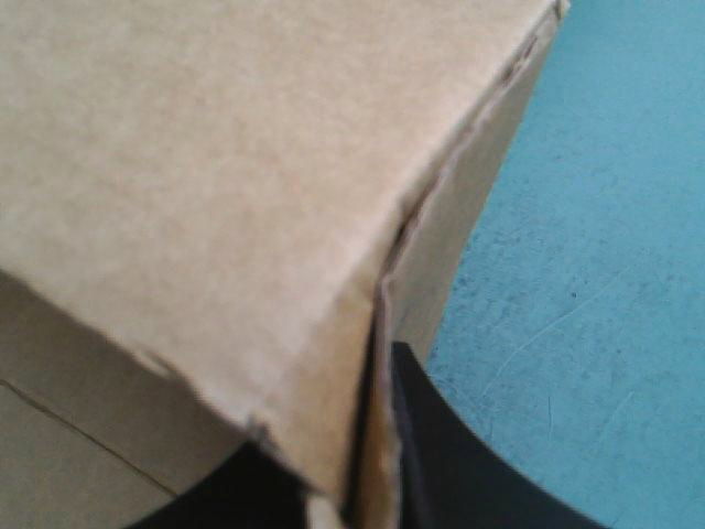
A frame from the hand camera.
**Tell me the distance between the point at (575, 106) and the point at (643, 168). (in m) Format: JSON**
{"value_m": 0.050}

**The point at (518, 446) to the point at (673, 294), how far, in m? Format: JSON**
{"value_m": 0.107}

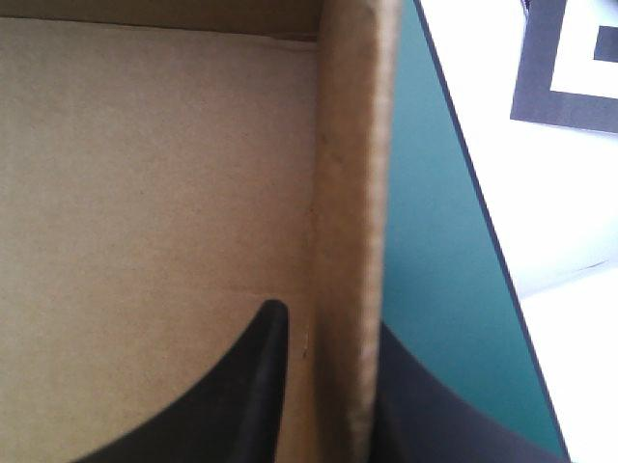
**Tell me the distance between the point at (457, 15) and the point at (192, 149). (in m) Format: JSON**
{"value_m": 0.134}

**The point at (194, 416) to the point at (38, 141), how far, in m? Format: JSON**
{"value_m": 0.139}

